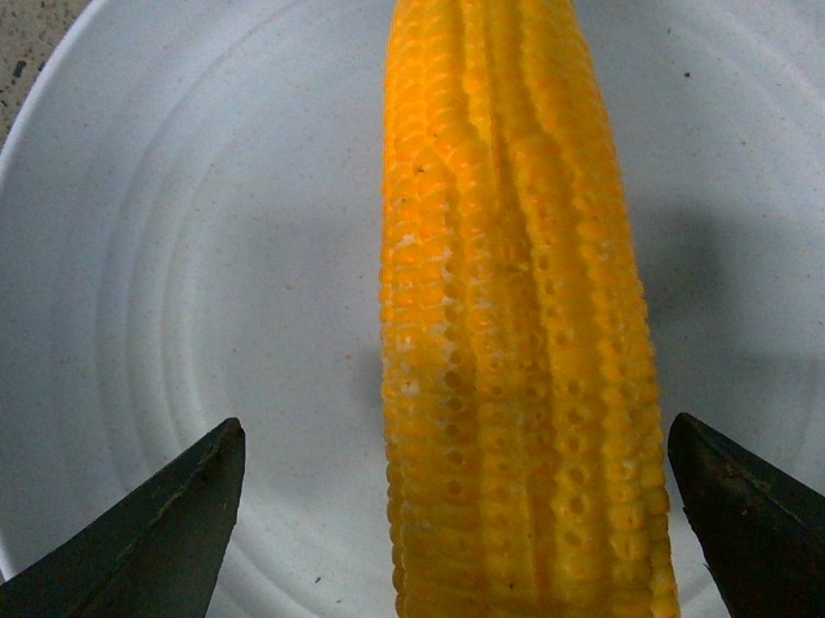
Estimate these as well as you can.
Input: how far away is the cob at pixel (x=516, y=348) from the camera in this shot
I need it in m.
Output: From where the picture was taken, the cob at pixel (x=516, y=348) is about 0.079 m away.
Input: How far left or right of the fingertips is the cob at pixel (x=516, y=348)? I need it in m.
Output: The sideways correction needed to align the end effector with the cob at pixel (x=516, y=348) is 0.008 m right.
Input: How much should the hand move up or down, in its own frame, to line up with the cob at pixel (x=516, y=348)? I need it in m.
Output: From the hand camera's perspective, the cob at pixel (x=516, y=348) is offset from the gripper centerline by 0.026 m up.
